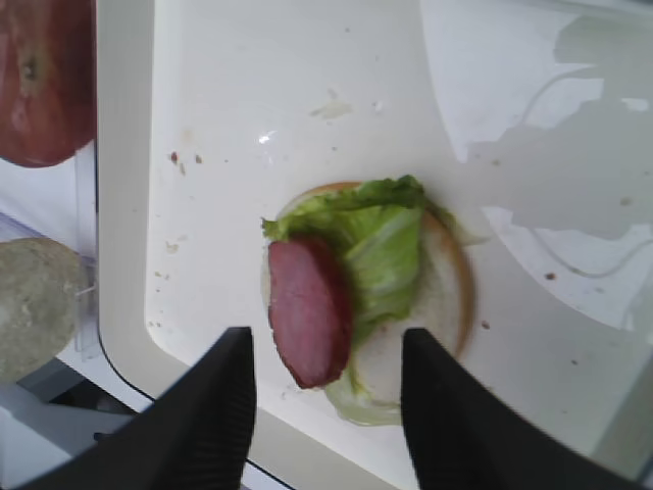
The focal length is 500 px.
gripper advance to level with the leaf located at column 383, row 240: 1.9 inches
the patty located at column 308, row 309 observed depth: 7.1 inches
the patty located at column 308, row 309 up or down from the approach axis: down
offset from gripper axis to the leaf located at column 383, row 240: right: 0.7 inches, then up: 0.2 inches
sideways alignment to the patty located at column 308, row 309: left: 0.3 inches
